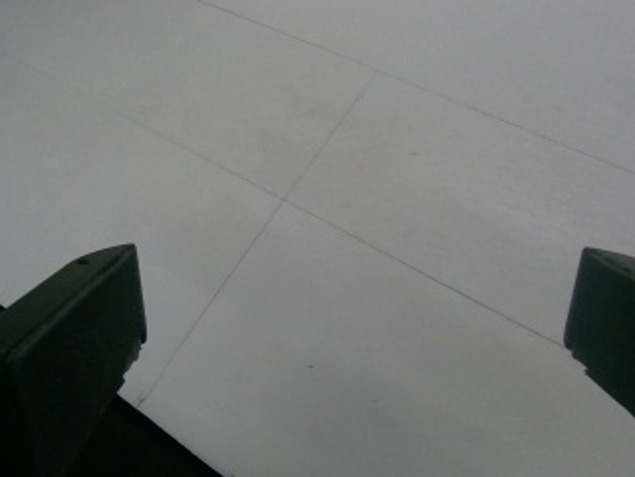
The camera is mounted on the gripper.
Input: Report the depth difference of the spot at pixel x=131, y=126 with respect to the spot at pixel x=378, y=215.
(A) 0.06 m (B) 0.03 m
Output: B
Input: how far the spot at pixel x=286, y=374 from the spot at pixel x=592, y=154
(A) 0.17 m (B) 0.27 m
Output: A
Input: If you measured straight from the spot at pixel x=161, y=265 to the spot at pixel x=131, y=126 with a ruler, what would you get?
(A) 0.05 m (B) 0.03 m (C) 0.08 m
Output: C
Input: Quick one: depth of the spot at pixel x=286, y=374?
(A) 0.26 m (B) 0.17 m
Output: B
Input: Depth of the spot at pixel x=161, y=265 from the viewer?
(A) 0.20 m (B) 0.41 m (C) 0.88 m
Output: A
Input: Kindly provide the distance between the spot at pixel x=217, y=158 and the spot at pixel x=350, y=223.
(A) 0.08 m (B) 0.15 m
Output: A
Input: Can you tell how far the spot at pixel x=350, y=223 is from the camera?
(A) 0.20 m (B) 0.12 m
Output: A
Input: Is the spot at pixel x=217, y=158 in excess of 0.4 m from the lens?
(A) No (B) Yes
Output: A
